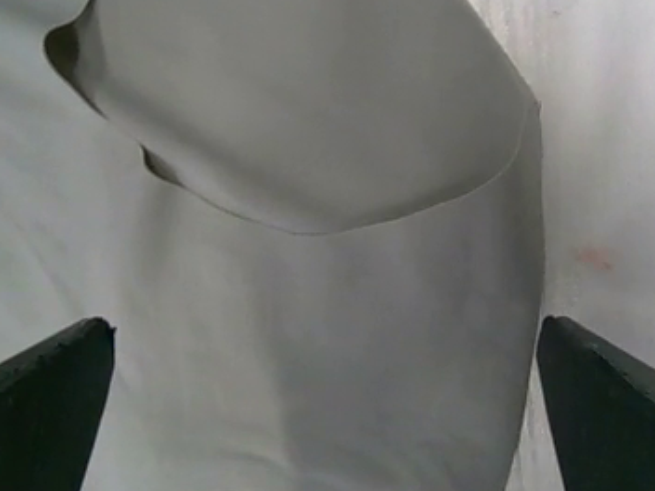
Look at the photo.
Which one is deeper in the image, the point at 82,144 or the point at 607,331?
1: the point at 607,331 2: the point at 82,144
2

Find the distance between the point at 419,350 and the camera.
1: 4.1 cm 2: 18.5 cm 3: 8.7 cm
2

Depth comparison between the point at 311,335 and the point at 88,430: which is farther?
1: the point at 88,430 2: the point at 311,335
2

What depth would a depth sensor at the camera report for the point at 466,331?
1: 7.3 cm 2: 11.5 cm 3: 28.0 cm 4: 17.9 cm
4

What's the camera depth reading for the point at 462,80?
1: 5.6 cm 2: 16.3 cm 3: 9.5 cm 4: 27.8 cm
2

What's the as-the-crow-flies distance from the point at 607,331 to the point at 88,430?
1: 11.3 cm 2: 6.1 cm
1

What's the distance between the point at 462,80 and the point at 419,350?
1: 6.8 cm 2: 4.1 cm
1

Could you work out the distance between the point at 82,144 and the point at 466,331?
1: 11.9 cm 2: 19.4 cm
1

